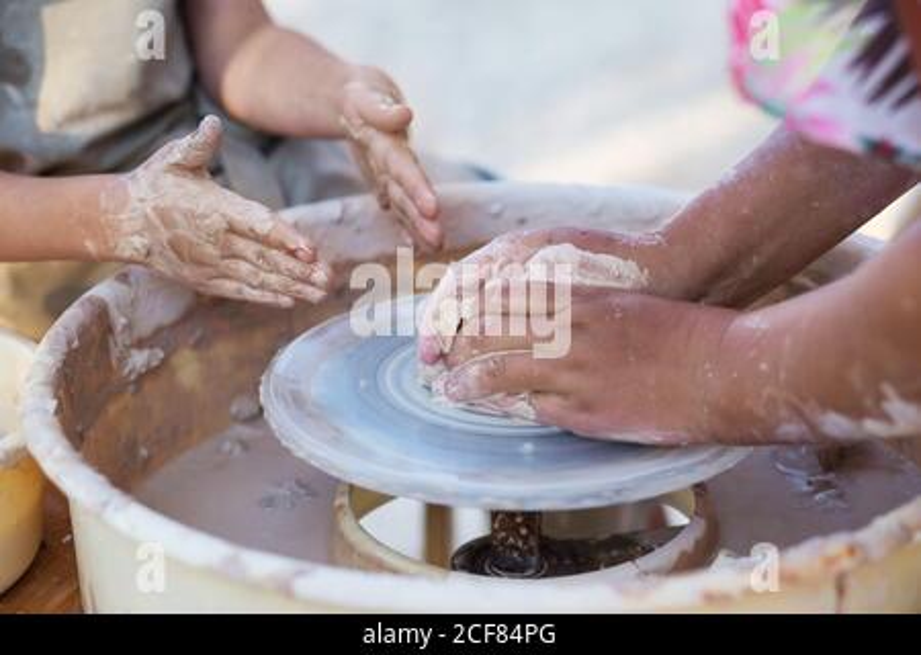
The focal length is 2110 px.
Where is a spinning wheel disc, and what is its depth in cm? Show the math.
Pixel: (447, 443)
Endpoints: (262, 385), (733, 463)
Span in the image = √((733 − 262)² + (463 − 385)²) = 477 px
Physical span ≈ 29.0 cm
Distance = focal length × physical span ÷ span in the image = 2110 × 29.0 ÷ 477 = 128.3 cm
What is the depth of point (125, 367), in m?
1.423
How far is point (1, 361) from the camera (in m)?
1.441
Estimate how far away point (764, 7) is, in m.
1.116
